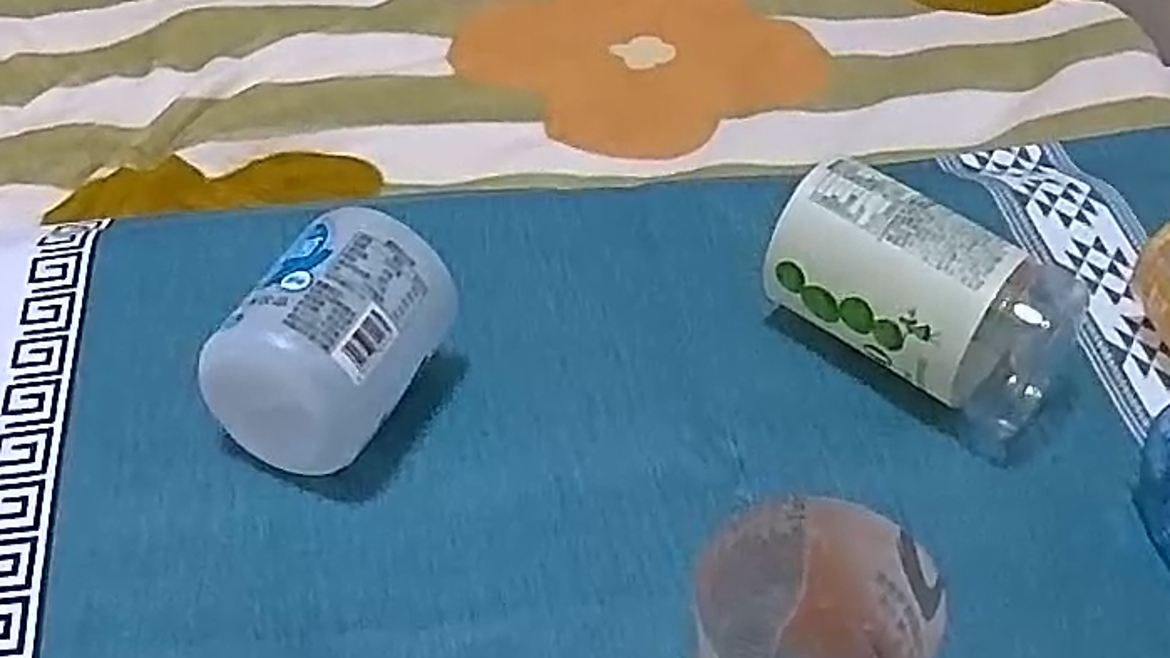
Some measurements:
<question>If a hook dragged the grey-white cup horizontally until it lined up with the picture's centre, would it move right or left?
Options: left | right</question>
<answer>right</answer>
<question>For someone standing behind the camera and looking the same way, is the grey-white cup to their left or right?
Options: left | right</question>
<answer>left</answer>
